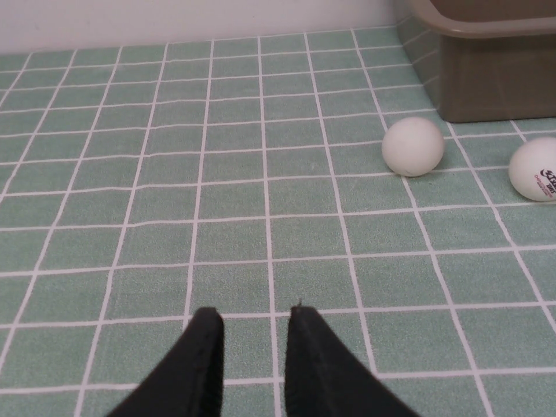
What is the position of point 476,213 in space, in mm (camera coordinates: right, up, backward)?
(126, -3, -345)

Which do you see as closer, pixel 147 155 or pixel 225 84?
pixel 147 155

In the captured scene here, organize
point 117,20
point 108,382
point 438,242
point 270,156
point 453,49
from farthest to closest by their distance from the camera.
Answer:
point 117,20 → point 270,156 → point 453,49 → point 438,242 → point 108,382

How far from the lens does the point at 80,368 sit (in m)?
0.266

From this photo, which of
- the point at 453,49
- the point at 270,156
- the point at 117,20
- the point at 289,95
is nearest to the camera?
the point at 453,49

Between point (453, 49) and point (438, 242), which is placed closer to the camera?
point (438, 242)

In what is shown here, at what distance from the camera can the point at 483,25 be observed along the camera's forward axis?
33.9cm

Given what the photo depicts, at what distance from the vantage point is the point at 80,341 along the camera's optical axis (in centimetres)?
27.7

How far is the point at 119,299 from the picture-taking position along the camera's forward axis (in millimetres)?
298

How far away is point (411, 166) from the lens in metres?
0.357

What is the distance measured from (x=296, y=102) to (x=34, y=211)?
231 mm

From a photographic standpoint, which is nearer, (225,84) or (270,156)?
(270,156)

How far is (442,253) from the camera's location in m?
0.320

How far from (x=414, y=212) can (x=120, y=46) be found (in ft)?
1.216

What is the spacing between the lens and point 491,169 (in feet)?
1.240

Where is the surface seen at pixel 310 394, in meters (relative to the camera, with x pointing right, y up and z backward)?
(0.005, -0.032, -0.090)

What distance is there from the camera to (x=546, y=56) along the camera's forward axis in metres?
0.364

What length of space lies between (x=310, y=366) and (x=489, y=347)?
0.212 meters

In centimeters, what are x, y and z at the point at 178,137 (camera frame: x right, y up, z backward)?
(-8.0, 5.8, -42.0)

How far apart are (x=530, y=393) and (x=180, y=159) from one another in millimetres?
272

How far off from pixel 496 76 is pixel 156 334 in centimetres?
28.7

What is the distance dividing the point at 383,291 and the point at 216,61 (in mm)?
315

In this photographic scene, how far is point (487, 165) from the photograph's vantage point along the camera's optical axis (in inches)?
15.01
